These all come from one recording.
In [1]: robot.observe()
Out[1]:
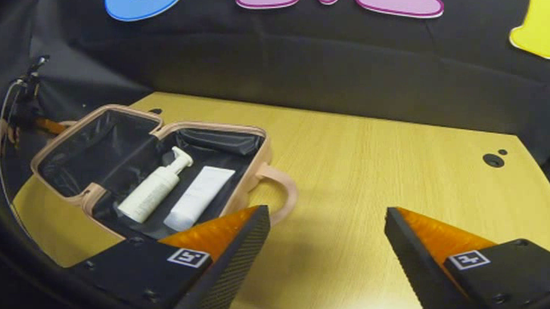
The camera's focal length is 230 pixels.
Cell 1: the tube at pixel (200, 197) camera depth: 0.33m
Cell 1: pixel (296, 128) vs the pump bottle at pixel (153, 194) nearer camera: the pump bottle at pixel (153, 194)
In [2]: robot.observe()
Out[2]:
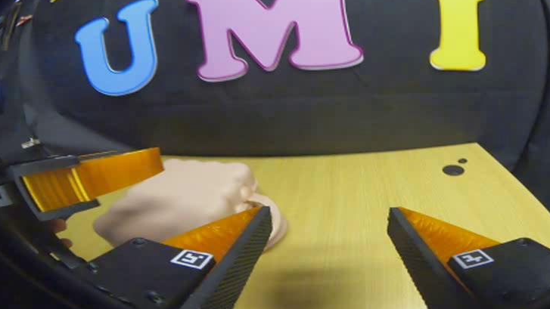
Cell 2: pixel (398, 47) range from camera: 0.37m
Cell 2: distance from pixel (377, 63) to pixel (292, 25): 0.20m
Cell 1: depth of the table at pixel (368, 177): 0.37m
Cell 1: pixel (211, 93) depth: 0.59m
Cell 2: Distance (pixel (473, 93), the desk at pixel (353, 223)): 0.48m
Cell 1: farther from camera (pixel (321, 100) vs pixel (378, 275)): pixel (321, 100)
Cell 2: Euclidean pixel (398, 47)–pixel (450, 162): 0.35m
